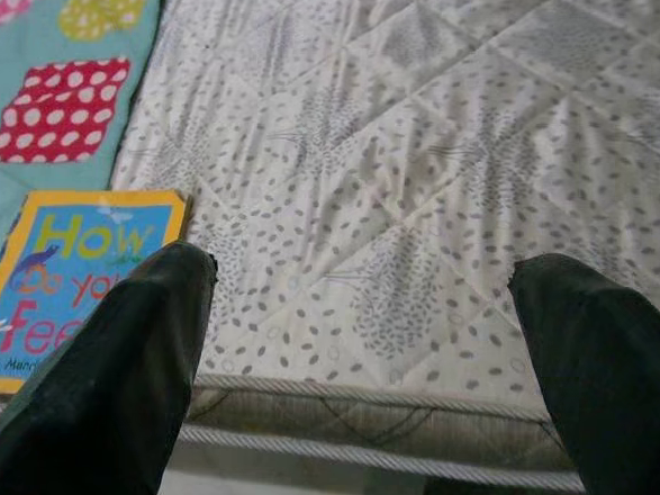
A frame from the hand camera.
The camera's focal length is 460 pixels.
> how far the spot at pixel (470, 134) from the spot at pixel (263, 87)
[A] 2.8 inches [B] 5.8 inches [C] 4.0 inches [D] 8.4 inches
D
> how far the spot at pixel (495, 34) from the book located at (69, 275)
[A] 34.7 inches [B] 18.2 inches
B
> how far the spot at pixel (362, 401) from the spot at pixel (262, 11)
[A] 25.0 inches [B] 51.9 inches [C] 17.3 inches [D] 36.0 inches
C
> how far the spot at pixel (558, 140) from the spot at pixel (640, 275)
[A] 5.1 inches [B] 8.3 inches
A
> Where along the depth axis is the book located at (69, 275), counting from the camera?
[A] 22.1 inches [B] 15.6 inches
B
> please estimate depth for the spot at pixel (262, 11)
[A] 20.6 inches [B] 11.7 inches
A
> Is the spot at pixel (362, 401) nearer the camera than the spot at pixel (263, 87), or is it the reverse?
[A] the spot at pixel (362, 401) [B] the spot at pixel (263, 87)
A
